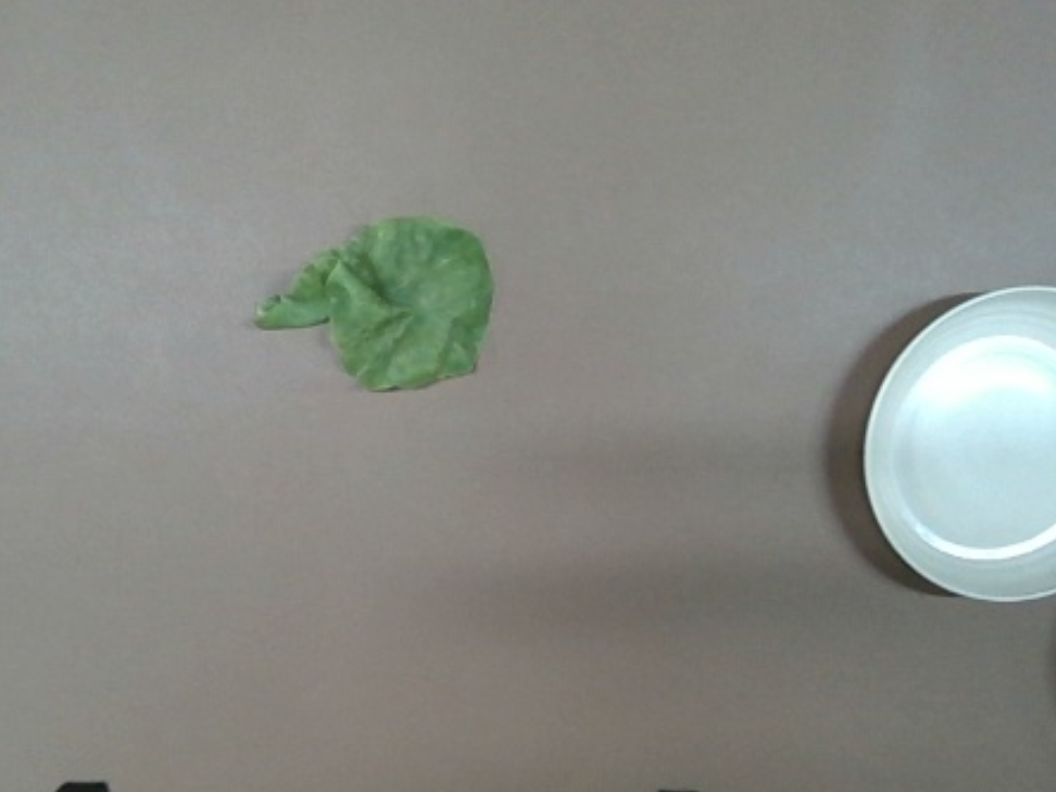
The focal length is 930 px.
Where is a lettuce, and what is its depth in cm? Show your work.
Position in the image: (400, 305)
Endpoints: (321, 253), (479, 347)
Apparent span = √((479 - 321)² + (347 - 253)²) = 184 px
Actual span ≈ 11.1 cm
Distance = focal length × actual span / apparent span = 930 × 11.1 / 184 = 56.1 cm
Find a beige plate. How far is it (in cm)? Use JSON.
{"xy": [1019, 443], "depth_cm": 58.8}
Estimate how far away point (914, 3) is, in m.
0.557
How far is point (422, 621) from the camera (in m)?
0.601
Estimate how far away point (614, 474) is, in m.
0.592
